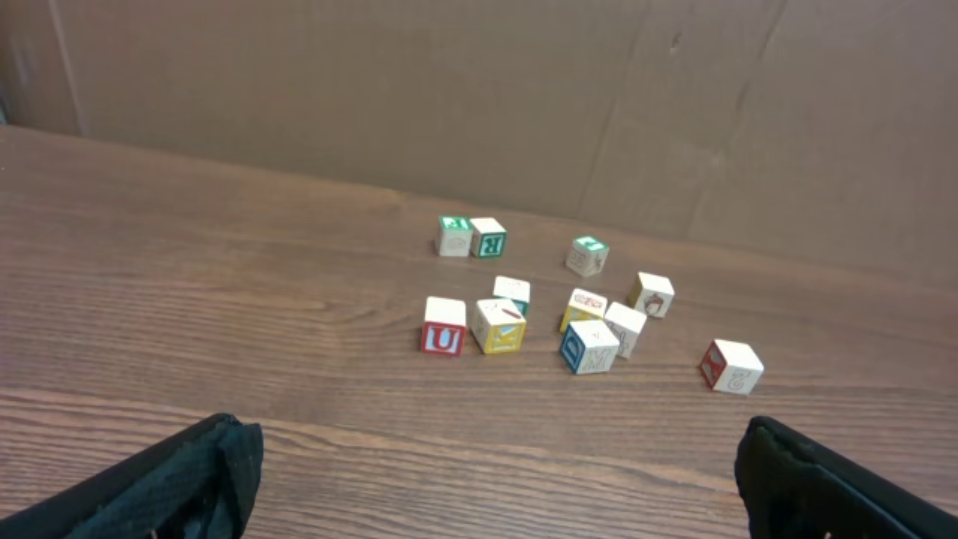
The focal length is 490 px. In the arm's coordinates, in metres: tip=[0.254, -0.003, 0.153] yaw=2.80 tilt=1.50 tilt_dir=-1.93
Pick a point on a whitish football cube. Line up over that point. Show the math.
Whitish football cube: pixel (734, 369)
Spot straight below the gripper: below the image
Offset right in the image ~ 0.226 m
Offset up in the image ~ 0.218 m
Image right, in the arm's axes = (cos(yaw), sin(yaw)) = (cos(2.80), sin(2.80)) = (-0.942, 0.335)
Image up, in the arm's axes = (-sin(yaw), cos(yaw)) = (-0.335, -0.942)
Move = offset right * image right + offset up * image up = 0.226 * (-0.942, 0.335) + 0.218 * (-0.335, -0.942) = (-0.286, -0.130) m
New position = tip + move = (0.254, -0.003) + (-0.286, -0.130) = (-0.032, -0.133) m
Length of the move = sqrt((-0.286)**2 + (-0.130)**2) = 0.314 m
Lined up already (within 0.02 m)? 0.314 >= 0.02, so no
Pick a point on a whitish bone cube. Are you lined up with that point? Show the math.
Whitish bone cube: pixel (653, 292)
Spot straight below the gripper: below the image
Offset right in the image ~ 0.189 m
Offset up in the image ~ 0.310 m
Image right, in the arm's axes = (cos(yaw), sin(yaw)) = (cos(2.80), sin(2.80)) = (-0.942, 0.335)
Image up, in the arm's axes = (-sin(yaw), cos(yaw)) = (-0.335, -0.942)
Move = offset right * image right + offset up * image up = 0.189 * (-0.942, 0.335) + 0.310 * (-0.335, -0.942) = (-0.282, -0.229) m
New position = tip + move = (0.254, -0.003) + (-0.282, -0.229) = (-0.028, -0.232) m
Length of the move = sqrt((-0.282)**2 + (-0.229)**2) = 0.363 m
Lined up (within 0.02 m)? 0.363 >= 0.02, so no
